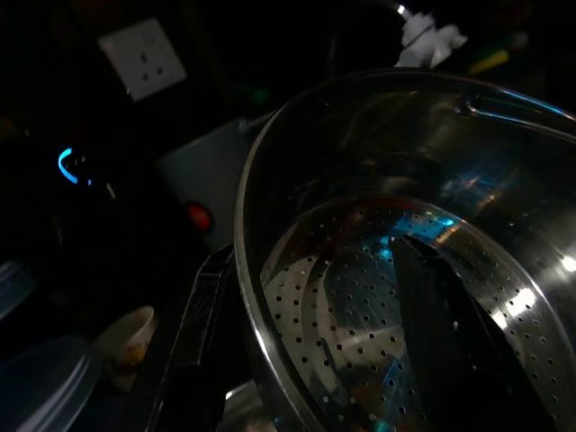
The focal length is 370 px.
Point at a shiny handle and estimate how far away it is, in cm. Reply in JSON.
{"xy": [561, 121], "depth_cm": 13.6}
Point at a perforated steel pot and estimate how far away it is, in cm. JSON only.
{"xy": [454, 162], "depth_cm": 15.9}
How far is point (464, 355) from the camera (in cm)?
6.4
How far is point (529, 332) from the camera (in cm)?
14.4
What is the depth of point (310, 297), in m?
0.140
